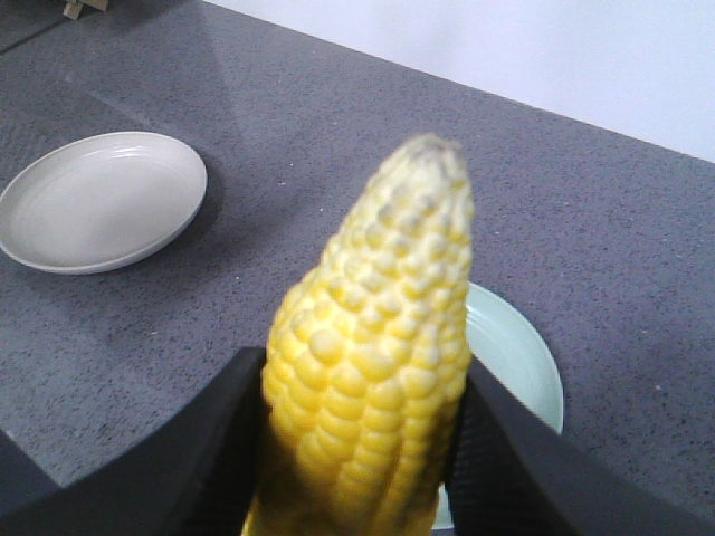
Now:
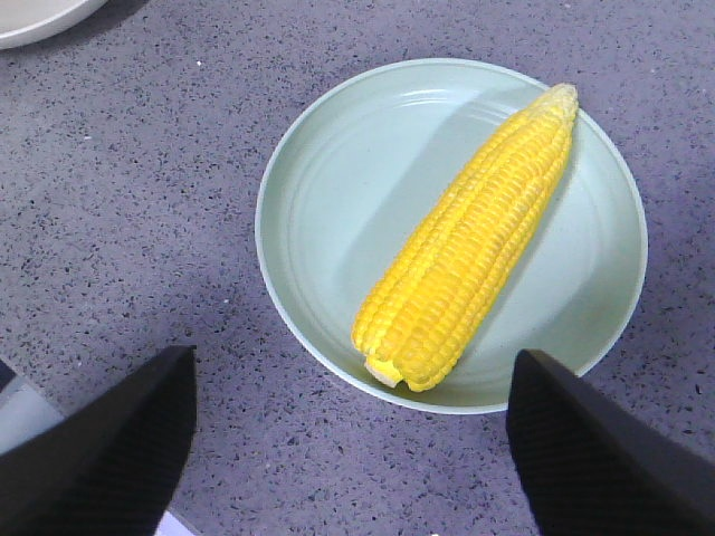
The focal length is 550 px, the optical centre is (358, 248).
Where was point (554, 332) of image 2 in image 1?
hidden
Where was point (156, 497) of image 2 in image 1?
on the gripper
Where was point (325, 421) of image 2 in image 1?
out of view
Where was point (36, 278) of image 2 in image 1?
[108, 438]
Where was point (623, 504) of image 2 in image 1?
on the gripper
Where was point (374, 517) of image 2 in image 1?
out of view
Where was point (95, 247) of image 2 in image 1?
[154, 413]
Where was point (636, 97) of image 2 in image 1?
[550, 294]
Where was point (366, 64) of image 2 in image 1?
hidden
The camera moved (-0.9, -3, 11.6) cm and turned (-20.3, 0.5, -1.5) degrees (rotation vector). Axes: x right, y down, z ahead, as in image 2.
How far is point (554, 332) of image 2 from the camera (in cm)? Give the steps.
In image 1: hidden, so can't triangulate
Estimated depth ≈ 27.5 cm
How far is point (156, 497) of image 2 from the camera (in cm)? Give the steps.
In image 1: it moves with the camera, so can't triangulate
Estimated depth ≈ 9.8 cm
